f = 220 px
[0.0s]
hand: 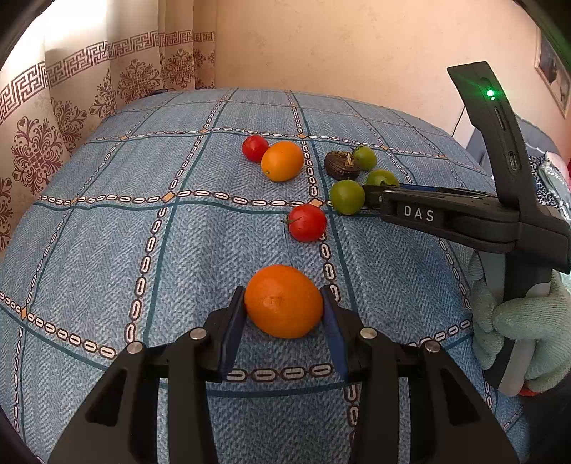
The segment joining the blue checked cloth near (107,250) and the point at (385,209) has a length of 194 millimeters.
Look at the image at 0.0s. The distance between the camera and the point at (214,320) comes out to 85 millimeters.
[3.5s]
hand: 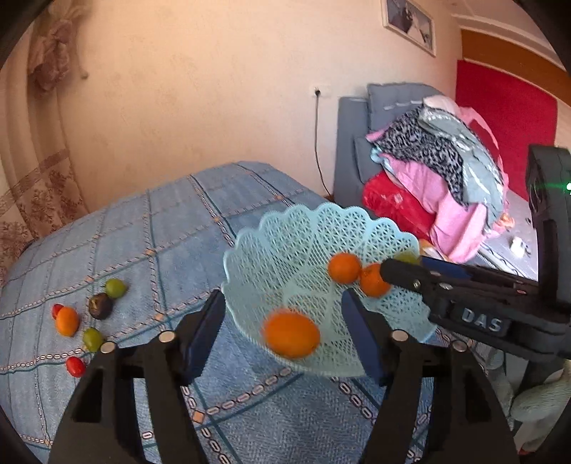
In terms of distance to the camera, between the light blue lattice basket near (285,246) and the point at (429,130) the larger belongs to the point at (429,130).
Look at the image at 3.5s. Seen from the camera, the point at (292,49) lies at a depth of 955 millimeters.
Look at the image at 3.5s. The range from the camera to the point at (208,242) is 317 millimeters.
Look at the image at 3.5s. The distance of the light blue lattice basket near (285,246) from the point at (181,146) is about 1030 millimeters.
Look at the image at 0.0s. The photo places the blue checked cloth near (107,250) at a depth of 126 millimeters.
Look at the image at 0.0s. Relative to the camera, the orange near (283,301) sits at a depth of 98 millimeters.
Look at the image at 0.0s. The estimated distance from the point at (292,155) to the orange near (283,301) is 132 millimeters.
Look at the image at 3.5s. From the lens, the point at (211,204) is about 397 millimeters away.
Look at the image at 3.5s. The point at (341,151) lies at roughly 1483 millimeters from the camera.
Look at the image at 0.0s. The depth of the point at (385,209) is 119 millimeters.
